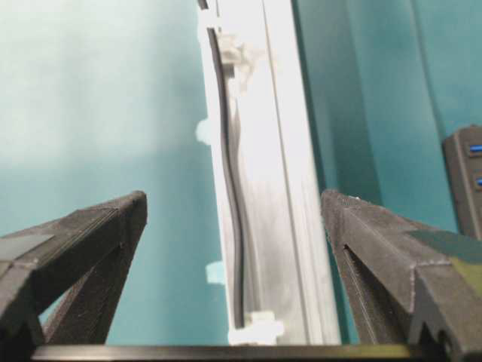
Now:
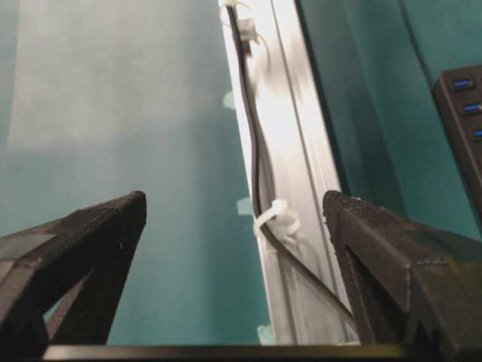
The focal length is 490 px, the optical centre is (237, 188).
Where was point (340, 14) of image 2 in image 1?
[345, 29]
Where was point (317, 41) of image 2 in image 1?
[314, 62]
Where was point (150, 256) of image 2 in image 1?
hidden
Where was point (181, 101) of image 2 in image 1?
[145, 126]
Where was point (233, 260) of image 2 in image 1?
[198, 341]
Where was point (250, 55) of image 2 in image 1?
[232, 76]
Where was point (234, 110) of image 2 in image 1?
[209, 145]
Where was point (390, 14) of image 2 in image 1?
[403, 37]
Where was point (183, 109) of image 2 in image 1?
[146, 138]
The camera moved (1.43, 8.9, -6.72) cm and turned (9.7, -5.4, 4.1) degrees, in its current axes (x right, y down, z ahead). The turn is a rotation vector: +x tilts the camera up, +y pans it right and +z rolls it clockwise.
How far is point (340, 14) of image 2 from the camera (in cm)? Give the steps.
Same point in image 1: (345, 29)
Lens distortion: small
With the camera's turn undone = (345, 29) rotated by (-9.7, 5.4, -4.1) degrees = (380, 105)
Parallax in y = 105 - 14 = 91 px
Pixels from centre = 105 - 188 = -83 px
Depth = (focal length * move down - pixels from centre * move ahead) / parallax = (490 * 8.9 - (-83) * (-6.72)) / 91 = (4361 - 557.76) / 91 = 3803.24 / 91 = 41.8 cm
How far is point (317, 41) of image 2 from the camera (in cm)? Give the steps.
Same point in image 1: (314, 62)
Lens distortion: small
With the camera's turn undone = (314, 62) rotated by (-9.7, 5.4, -4.1) degrees = (353, 139)
Parallax in y = 139 - 41 = 98 px
Pixels from centre = 139 - 188 = -49 px
Depth = (focal length * move down - pixels from centre * move ahead) / parallax = (490 * 8.9 - (-49) * (-6.72)) / 98 = (4361 - 329.28) / 98 = 4031.72 / 98 = 41.1 cm
